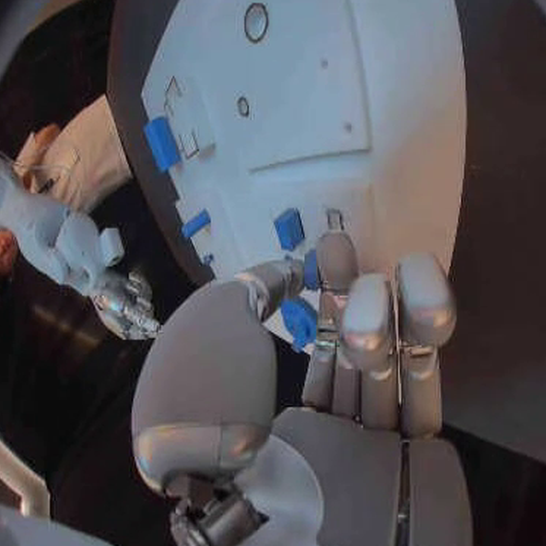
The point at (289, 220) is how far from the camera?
14.8 centimetres or so.
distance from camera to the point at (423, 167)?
8.1 centimetres, roughly.
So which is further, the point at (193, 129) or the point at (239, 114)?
The farther one is the point at (193, 129).
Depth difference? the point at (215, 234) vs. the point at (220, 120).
My estimate is 11.6 centimetres.
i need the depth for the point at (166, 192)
Somewhere near 40.7 centimetres.
